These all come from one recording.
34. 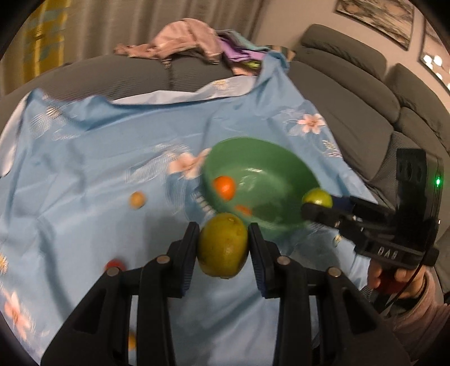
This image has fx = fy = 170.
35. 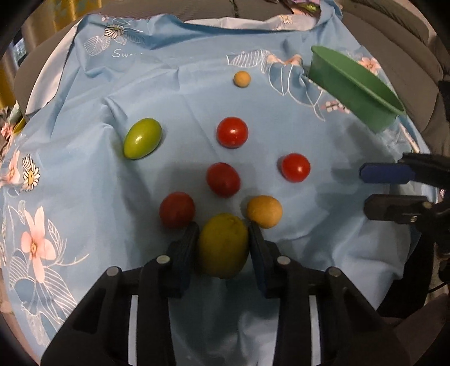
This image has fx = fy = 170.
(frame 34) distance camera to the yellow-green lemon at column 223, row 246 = 3.7 inches
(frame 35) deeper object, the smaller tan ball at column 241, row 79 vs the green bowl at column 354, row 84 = the smaller tan ball
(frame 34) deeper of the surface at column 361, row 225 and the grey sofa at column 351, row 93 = the grey sofa at column 351, row 93
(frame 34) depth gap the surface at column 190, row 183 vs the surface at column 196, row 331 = 4.9 inches
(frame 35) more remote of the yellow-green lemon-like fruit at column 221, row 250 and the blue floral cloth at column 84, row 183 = the blue floral cloth
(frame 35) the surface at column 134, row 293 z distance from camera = 2.4 inches
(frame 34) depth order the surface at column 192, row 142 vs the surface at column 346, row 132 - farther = the surface at column 346, row 132
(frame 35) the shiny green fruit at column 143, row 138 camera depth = 5.7 inches
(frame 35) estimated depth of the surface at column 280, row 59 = 9.6 inches
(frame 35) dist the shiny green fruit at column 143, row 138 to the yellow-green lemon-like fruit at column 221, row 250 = 4.8 inches
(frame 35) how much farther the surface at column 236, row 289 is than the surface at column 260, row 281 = 1.3 inches
